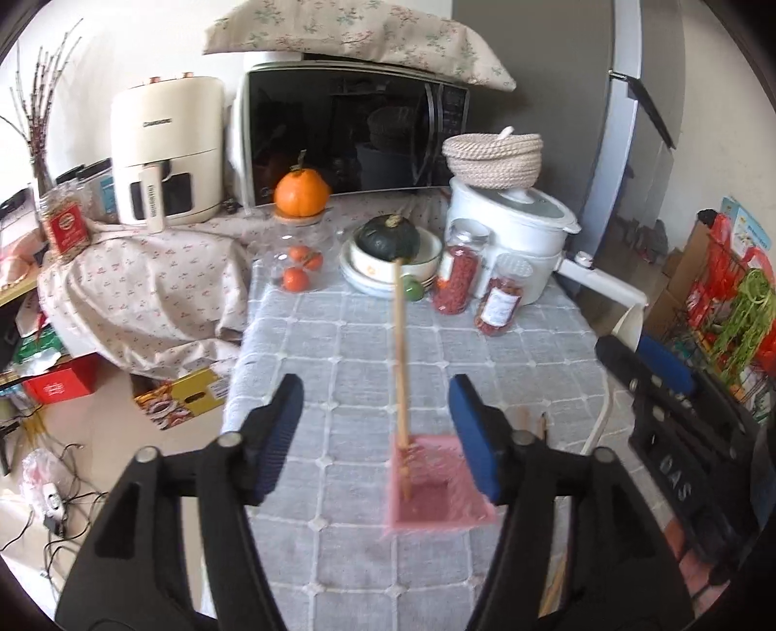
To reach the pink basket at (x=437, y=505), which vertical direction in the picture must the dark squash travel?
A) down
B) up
A
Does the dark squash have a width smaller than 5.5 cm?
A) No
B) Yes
A
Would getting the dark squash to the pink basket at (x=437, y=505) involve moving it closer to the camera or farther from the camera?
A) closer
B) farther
A
